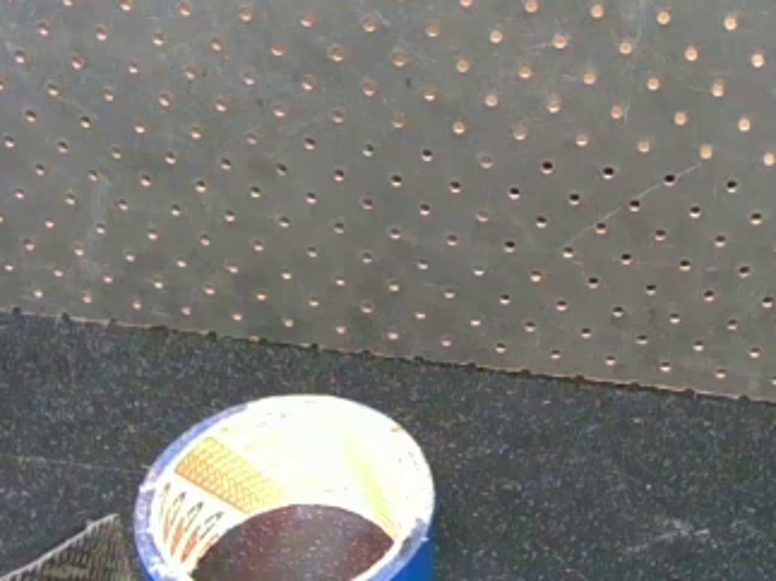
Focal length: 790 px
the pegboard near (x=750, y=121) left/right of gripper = right
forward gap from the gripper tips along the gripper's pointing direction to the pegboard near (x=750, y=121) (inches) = 9.4
